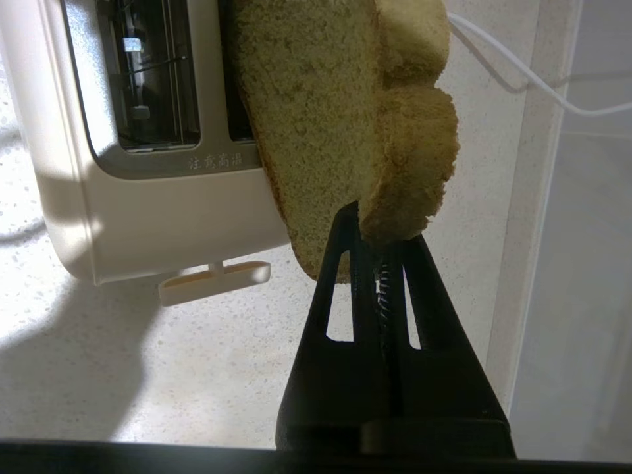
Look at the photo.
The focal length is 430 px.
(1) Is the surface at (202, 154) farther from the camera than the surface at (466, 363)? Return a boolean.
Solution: true
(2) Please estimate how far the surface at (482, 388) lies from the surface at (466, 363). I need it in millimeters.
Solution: about 5 millimetres
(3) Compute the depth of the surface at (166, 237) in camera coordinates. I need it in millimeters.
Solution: about 172 millimetres
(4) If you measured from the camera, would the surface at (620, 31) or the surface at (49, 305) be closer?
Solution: the surface at (49, 305)
